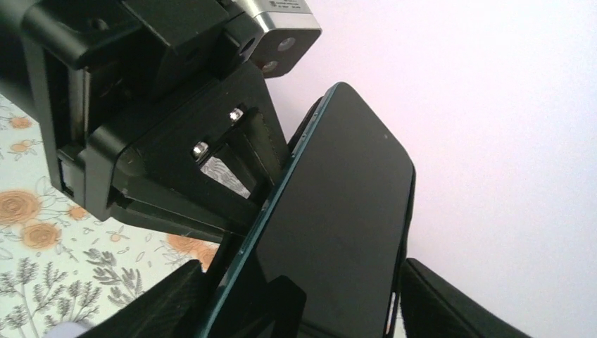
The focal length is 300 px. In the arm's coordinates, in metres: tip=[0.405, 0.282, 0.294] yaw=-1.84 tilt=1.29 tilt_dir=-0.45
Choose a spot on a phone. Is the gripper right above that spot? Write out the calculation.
Phone: at (338, 218)
Going straight down, the gripper lands at: (300, 283)
Offset right in the image ≈ 0.014 m
Offset up in the image ≈ 0.028 m
Image right, in the arm's axes = (cos(yaw), sin(yaw)) = (cos(-1.84), sin(-1.84)) = (-0.266, -0.964)
Image up, in the arm's axes = (-sin(yaw), cos(yaw)) = (0.964, -0.266)
Move = offset right × image right + offset up × image up = 0.014 × (-0.266, -0.964) + 0.028 × (0.964, -0.266) = (0.023, -0.021) m
Goal = tip + move = (0.405, 0.282) + (0.023, -0.021) = (0.428, 0.261) m
Length of the move = √(0.023² + (-0.021)²) = 0.031 m
Lined up (within 0.02 m)? 0.031 ≥ 0.02, so no
